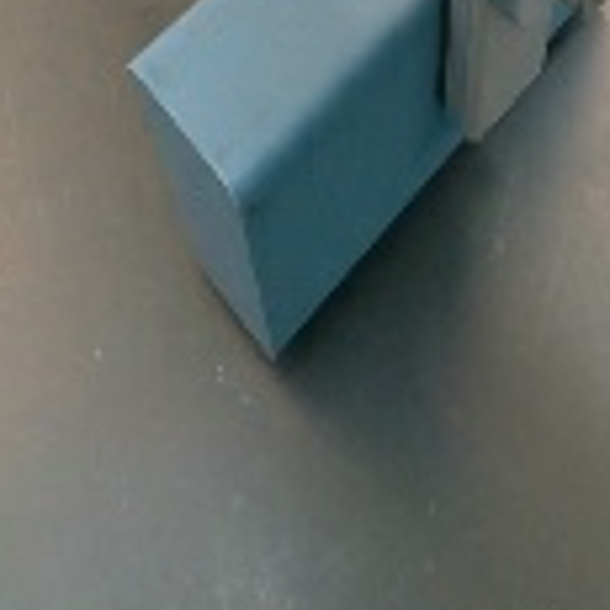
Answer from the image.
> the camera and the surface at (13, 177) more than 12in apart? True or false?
False
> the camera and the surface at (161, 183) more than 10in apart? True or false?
False
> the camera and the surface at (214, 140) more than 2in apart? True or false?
True
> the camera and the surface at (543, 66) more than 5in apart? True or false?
True
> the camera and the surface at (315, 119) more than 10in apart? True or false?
False
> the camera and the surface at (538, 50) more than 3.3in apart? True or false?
True
